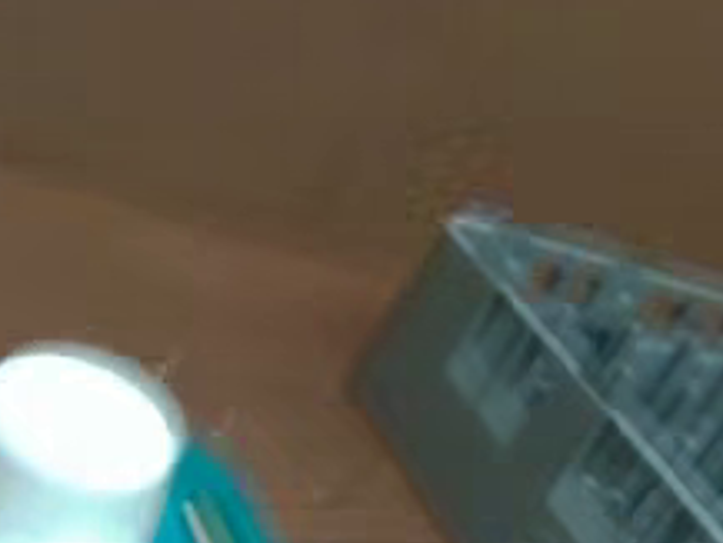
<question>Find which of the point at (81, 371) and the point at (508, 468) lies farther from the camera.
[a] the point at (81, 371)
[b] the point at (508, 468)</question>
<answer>b</answer>
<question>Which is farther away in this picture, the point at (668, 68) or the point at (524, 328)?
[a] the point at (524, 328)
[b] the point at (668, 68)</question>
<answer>b</answer>
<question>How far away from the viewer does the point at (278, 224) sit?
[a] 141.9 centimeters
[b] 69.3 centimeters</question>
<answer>b</answer>
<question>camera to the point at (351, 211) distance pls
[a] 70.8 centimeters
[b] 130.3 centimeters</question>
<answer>a</answer>
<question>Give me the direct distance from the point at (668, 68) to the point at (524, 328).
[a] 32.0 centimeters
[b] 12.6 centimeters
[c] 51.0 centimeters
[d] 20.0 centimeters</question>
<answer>a</answer>
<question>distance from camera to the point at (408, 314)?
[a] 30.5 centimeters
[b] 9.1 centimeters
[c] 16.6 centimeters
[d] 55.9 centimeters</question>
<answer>d</answer>
